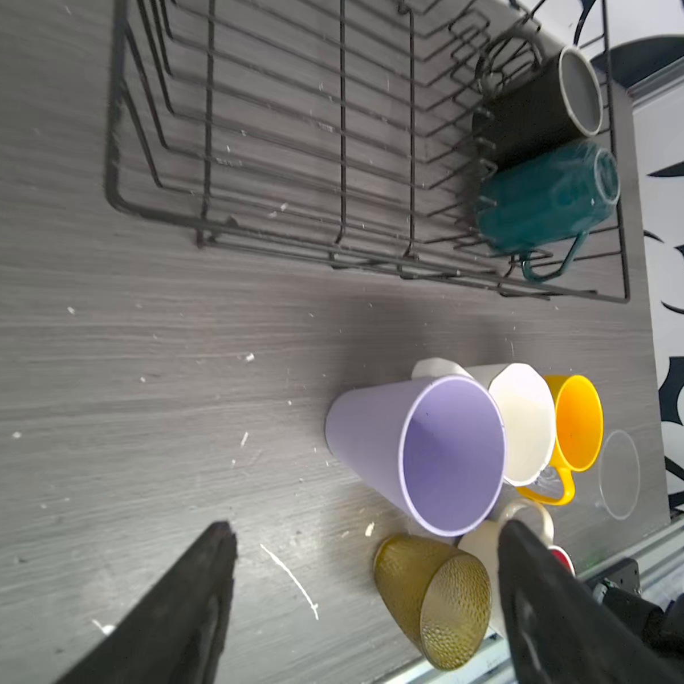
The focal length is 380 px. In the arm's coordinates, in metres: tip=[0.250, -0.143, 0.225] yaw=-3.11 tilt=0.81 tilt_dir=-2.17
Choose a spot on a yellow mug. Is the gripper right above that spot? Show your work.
Yellow mug: pixel (578, 409)
Going straight down, the gripper lands at: (206, 449)
Gap right in the picture ~ 0.346 m
Gap up in the picture ~ 0.019 m
Picture right, in the arm's axes = (cos(yaw), sin(yaw)) = (cos(-3.11), sin(-3.11)) = (-1.000, -0.032)
Picture up, in the arm's axes = (-sin(yaw), cos(yaw)) = (0.032, -1.000)
Move = gap right * picture right + gap up * picture up = 0.346 * (-1.000, -0.032) + 0.019 * (0.032, -1.000) = (-0.345, -0.030) m
Goal = tip + move = (0.250, -0.143) + (-0.345, -0.030) = (-0.095, -0.173) m
Distance to move = sqrt((-0.345)**2 + (-0.030)**2) = 0.346 m
Lined up (within 0.02 m)? 0.346 >= 0.02, so no
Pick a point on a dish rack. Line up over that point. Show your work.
Dish rack: pixel (289, 136)
Going straight down, the gripper lands at: (206, 449)
Gap right in the picture ~ 0.052 m
Gap up in the picture ~ 0.235 m
Picture right, in the arm's axes = (cos(yaw), sin(yaw)) = (cos(-3.11), sin(-3.11)) = (-1.000, -0.032)
Picture up, in the arm's axes = (-sin(yaw), cos(yaw)) = (0.032, -1.000)
Move = gap right * picture right + gap up * picture up = 0.052 * (-1.000, -0.032) + 0.235 * (0.032, -1.000) = (-0.044, -0.237) m
Goal = tip + move = (0.250, -0.143) + (-0.044, -0.237) = (0.206, -0.380) m
Distance to move = sqrt((-0.044)**2 + (-0.237)**2) = 0.241 m
Lined up already (within 0.02 m)? 0.241 >= 0.02, so no
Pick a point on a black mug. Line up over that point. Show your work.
Black mug: pixel (544, 110)
Going straight down, the gripper lands at: (206, 449)
Gap right in the picture ~ 0.262 m
Gap up in the picture ~ 0.278 m
Picture right, in the arm's axes = (cos(yaw), sin(yaw)) = (cos(-3.11), sin(-3.11)) = (-1.000, -0.032)
Picture up, in the arm's axes = (-sin(yaw), cos(yaw)) = (0.032, -1.000)
Move = gap right * picture right + gap up * picture up = 0.262 * (-1.000, -0.032) + 0.278 * (0.032, -1.000) = (-0.253, -0.286) m
Goal = tip + move = (0.250, -0.143) + (-0.253, -0.286) = (-0.003, -0.429) m
Distance to move = sqrt((-0.253)**2 + (-0.286)**2) = 0.382 m
Lined up already (within 0.02 m)? 0.382 >= 0.02, so no
